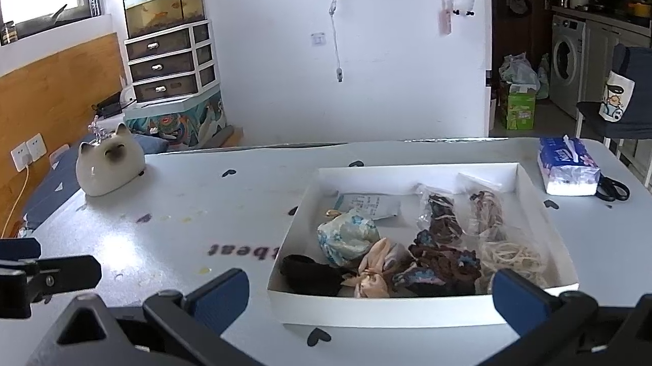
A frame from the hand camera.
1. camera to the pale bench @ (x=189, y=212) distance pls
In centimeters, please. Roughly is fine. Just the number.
59
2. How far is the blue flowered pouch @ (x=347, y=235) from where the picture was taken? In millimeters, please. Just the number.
442
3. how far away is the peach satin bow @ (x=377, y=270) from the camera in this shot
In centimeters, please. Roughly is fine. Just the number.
40
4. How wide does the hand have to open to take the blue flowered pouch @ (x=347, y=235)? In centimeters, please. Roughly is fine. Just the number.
7
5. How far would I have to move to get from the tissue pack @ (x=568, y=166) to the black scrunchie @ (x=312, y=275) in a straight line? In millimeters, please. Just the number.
408
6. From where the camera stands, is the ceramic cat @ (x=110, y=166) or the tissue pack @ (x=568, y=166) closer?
tissue pack
